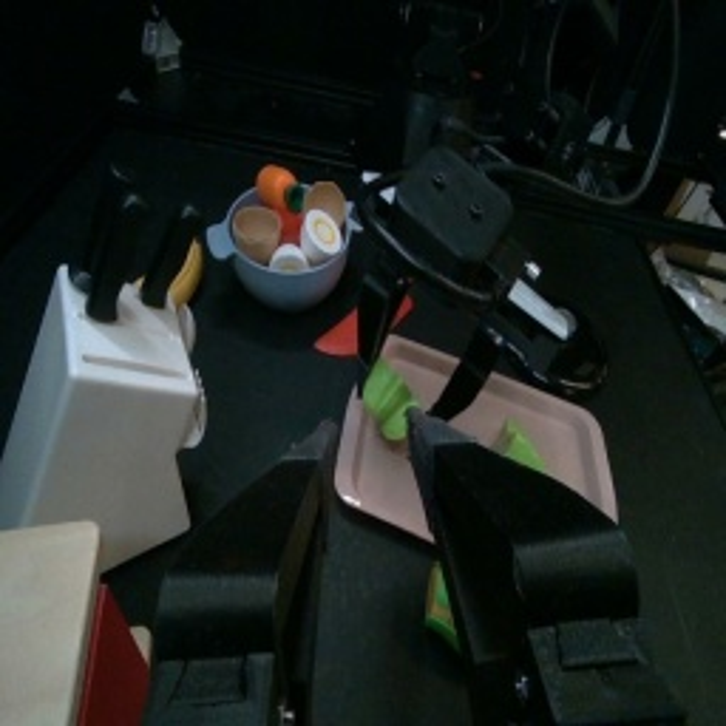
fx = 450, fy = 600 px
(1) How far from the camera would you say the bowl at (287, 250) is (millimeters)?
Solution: The camera is 428mm from the bowl at (287, 250).
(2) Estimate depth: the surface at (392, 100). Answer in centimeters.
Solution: Roughly 57.5cm from the viewpoint.
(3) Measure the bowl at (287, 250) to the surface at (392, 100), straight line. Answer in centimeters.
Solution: Roughly 25.4cm.
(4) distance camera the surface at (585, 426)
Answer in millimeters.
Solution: About 408mm.
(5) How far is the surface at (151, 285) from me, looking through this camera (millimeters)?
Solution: The camera is 257mm from the surface at (151, 285).
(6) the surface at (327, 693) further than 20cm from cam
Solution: Yes.
